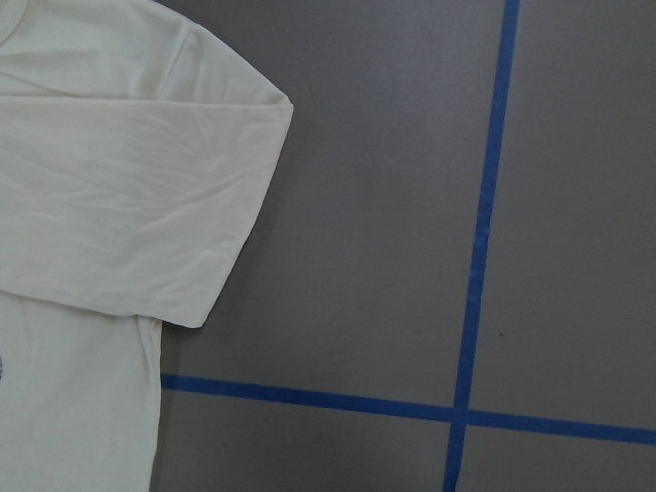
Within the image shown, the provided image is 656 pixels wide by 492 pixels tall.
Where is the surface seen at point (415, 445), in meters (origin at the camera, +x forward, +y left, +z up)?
(0.312, -0.057, -0.132)

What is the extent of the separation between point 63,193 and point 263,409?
192 millimetres

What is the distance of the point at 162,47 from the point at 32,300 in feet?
0.611

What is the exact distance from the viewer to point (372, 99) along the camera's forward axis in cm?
31.8

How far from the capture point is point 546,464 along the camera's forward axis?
1.027ft

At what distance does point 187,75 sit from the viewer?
31.5cm

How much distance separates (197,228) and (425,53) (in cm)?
19.2

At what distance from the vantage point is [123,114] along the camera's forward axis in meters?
0.311

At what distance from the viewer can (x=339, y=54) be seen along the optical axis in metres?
0.319

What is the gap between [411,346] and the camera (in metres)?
0.314

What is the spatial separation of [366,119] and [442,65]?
63 millimetres

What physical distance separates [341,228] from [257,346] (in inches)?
3.78

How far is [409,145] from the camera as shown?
318mm

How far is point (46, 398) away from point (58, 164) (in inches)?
5.92

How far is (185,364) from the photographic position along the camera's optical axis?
0.309m

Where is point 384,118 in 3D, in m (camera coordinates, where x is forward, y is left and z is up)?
(0.318, -0.037, 0.085)

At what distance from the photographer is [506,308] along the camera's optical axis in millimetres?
316

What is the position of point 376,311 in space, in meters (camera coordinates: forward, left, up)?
(0.314, -0.031, -0.044)
